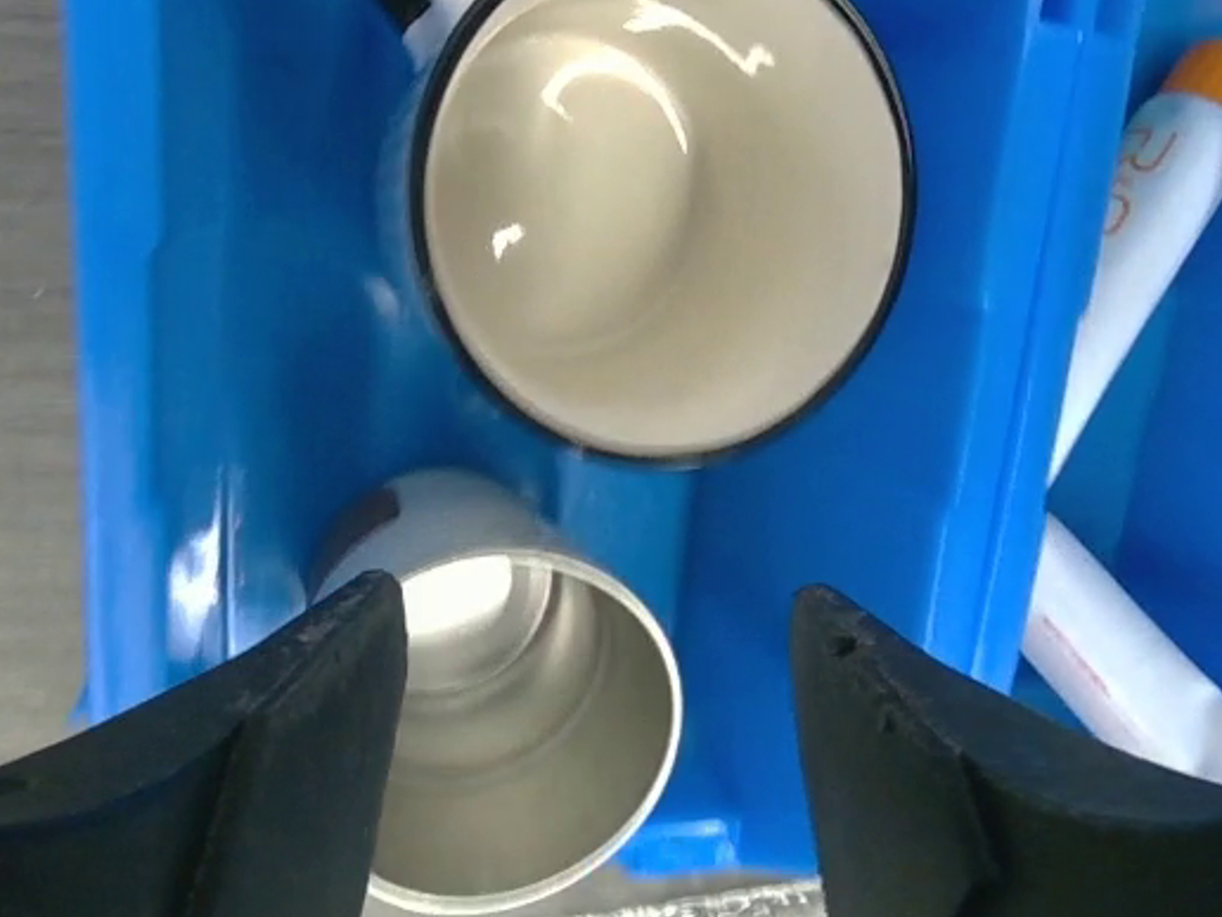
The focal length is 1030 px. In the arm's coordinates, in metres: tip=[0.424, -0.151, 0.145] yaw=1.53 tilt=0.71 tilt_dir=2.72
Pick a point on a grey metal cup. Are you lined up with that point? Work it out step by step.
Grey metal cup: at (538, 738)
Where the gripper would land if it went straight down: (454, 442)
Gap right in the picture ≈ 0.012 m
Gap up in the picture ≈ -0.067 m
Picture right, in the arm's axes = (cos(yaw), sin(yaw)) = (cos(1.53), sin(1.53)) = (0.041, 0.999)
Picture up, in the arm's axes = (-sin(yaw), cos(yaw)) = (-0.999, 0.041)
Move = gap right * picture right + gap up * picture up = 0.012 * (0.041, 0.999) + (-0.067) * (-0.999, 0.041) = (0.067, 0.009) m
New position = tip + move = (0.424, -0.151) + (0.067, 0.009) = (0.491, -0.142) m
Distance to move = sqrt(0.067^2 + 0.009^2) = 0.068 m
Lined up (within 0.02 m)? 0.068 >= 0.02, so no
